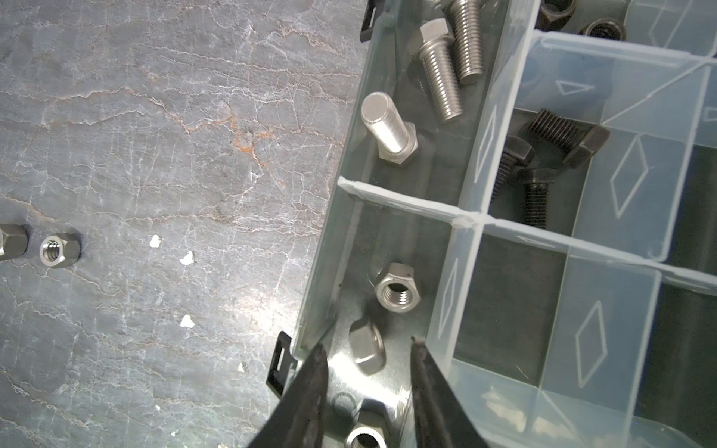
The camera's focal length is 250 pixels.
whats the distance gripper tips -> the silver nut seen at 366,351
6.0 centimetres away.
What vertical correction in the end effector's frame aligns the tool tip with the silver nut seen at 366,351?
It's 4.6 centimetres down.
